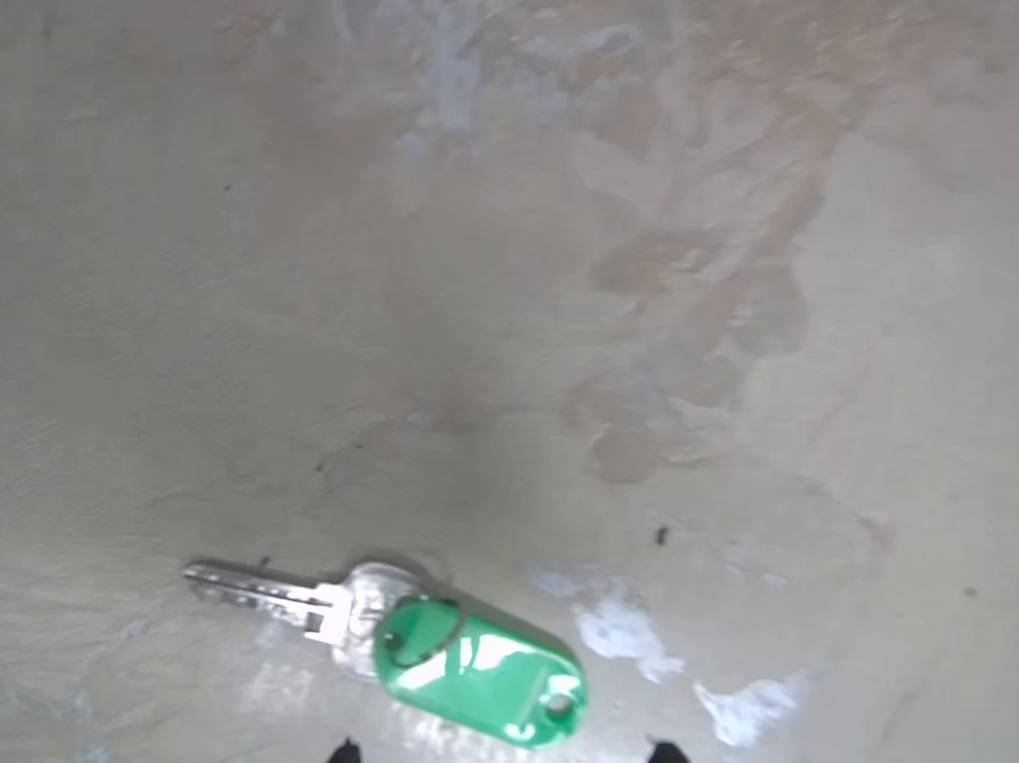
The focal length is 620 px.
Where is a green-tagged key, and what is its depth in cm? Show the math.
Position in the image: (467, 663)
Edges: (254, 569), (582, 714)
Size in pixels = √((582 − 254)² + (714 − 569)²) = 359 px
True size ≈ 7.7 cm
Distance = focal length × true size / size in pixels = 620 × 7.7 / 359 = 13.3 cm
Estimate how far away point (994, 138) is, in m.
0.136
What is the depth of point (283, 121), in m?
0.128
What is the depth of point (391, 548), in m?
0.135
